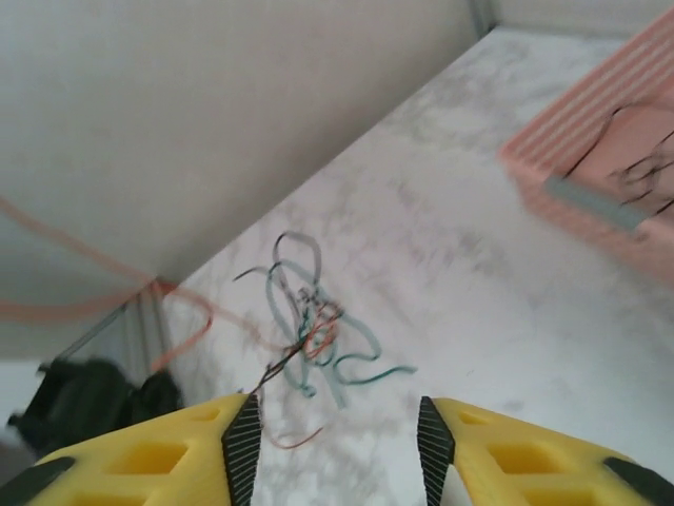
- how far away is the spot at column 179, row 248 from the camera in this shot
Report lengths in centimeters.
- 69.6cm
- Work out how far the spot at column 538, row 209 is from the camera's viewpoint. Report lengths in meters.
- 0.396m
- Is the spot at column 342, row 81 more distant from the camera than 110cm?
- No
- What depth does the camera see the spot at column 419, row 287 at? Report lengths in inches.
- 17.0in
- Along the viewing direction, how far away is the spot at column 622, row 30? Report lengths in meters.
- 0.528m
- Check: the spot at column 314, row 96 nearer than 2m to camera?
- Yes
